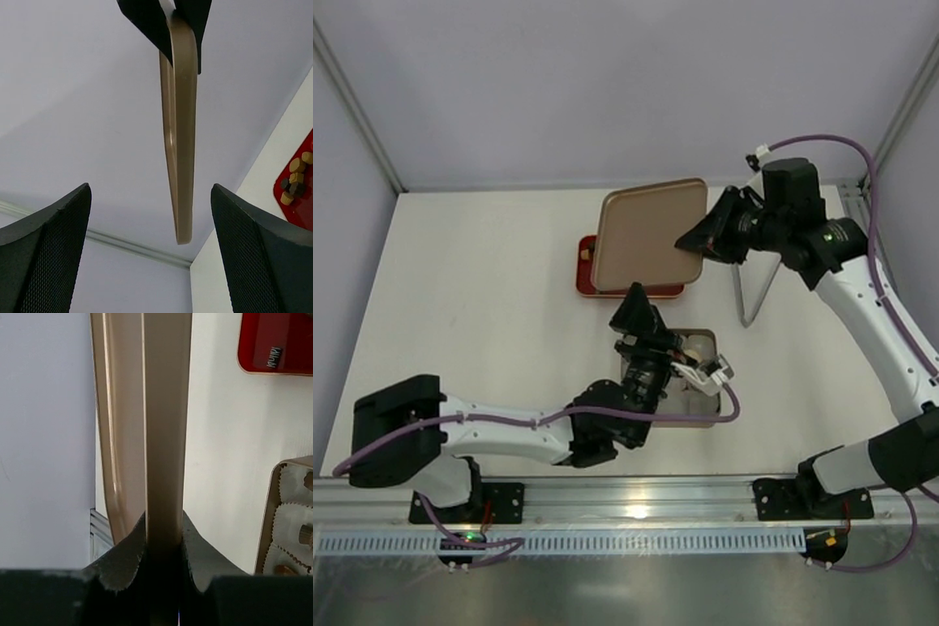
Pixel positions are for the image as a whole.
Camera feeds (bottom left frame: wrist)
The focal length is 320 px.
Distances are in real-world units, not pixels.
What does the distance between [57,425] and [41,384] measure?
0.10m

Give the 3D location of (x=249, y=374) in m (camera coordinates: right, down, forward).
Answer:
(0.134, -0.136, 0.446)

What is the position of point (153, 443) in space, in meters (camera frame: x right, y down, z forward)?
(-0.001, -0.007, 0.086)

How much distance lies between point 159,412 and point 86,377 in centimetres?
79.4

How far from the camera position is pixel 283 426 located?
41.4 centimetres

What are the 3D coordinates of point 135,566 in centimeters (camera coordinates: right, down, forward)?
(-0.5, 2.4, 7.9)

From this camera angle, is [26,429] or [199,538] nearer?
[199,538]

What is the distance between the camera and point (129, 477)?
27.6 cm

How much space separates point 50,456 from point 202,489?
1.463 ft

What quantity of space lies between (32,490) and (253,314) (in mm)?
646

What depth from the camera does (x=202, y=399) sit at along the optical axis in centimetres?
52.4

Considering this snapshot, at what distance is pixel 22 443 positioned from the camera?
2.510 ft

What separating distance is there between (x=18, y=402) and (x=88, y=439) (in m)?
0.20

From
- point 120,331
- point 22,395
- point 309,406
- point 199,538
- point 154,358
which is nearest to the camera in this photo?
point 154,358

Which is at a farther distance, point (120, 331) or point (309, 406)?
point (309, 406)

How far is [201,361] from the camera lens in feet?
1.69

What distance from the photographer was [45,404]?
0.78 metres

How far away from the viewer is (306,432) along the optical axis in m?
0.39

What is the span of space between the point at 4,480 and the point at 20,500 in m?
0.07

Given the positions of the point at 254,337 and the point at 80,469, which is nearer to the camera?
the point at 254,337

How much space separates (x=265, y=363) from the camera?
0.42 meters

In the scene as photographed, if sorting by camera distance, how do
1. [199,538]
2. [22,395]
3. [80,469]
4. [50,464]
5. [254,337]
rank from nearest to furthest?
[199,538], [254,337], [22,395], [50,464], [80,469]

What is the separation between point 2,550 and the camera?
79.8 centimetres
